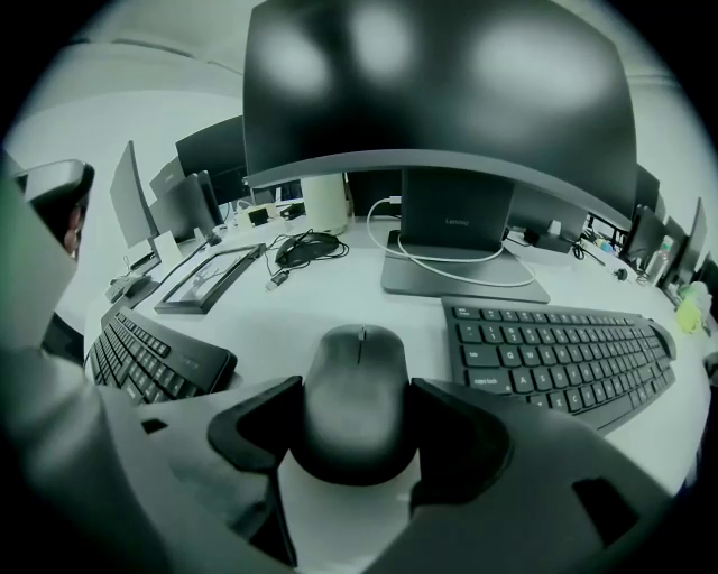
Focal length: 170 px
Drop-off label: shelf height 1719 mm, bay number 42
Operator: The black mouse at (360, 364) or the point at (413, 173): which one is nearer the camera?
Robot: The black mouse at (360, 364), I think.
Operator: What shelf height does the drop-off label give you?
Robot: The label gives a shelf height of 1719 mm.
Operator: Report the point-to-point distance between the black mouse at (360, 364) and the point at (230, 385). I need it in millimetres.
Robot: Close to 115 mm.
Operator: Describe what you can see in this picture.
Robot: A white office desk holds keyboards, mice, cables, a framed picture and a large monitor, with more screens in the background.
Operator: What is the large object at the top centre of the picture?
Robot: A computer monitor
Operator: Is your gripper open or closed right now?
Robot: Closed around an object
